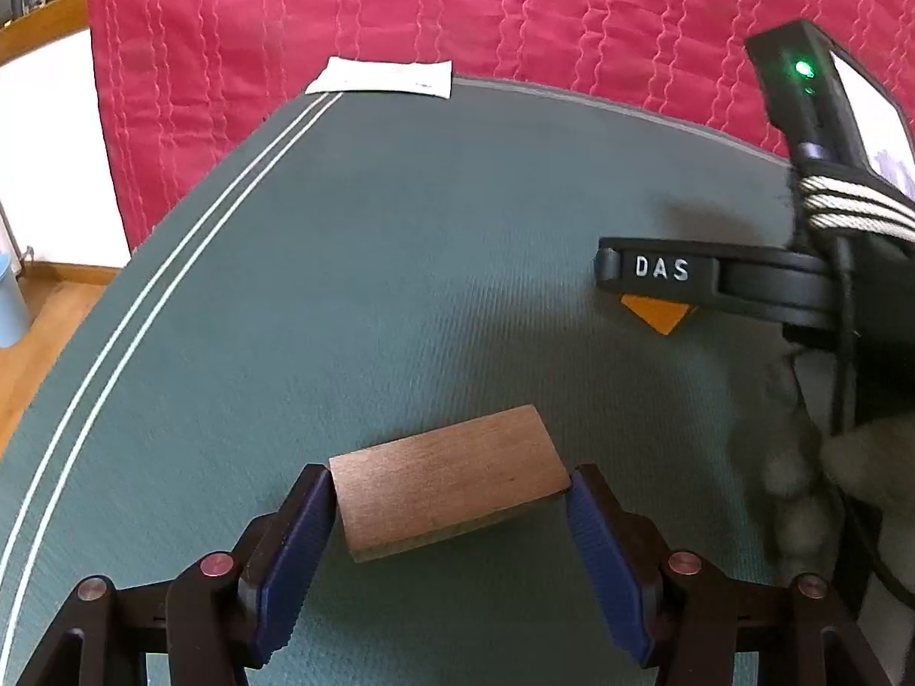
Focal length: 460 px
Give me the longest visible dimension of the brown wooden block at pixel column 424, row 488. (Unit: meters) 0.06 m
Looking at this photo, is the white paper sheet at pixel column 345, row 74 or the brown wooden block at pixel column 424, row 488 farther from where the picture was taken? The white paper sheet
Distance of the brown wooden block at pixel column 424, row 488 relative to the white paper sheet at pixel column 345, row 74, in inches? 19 in
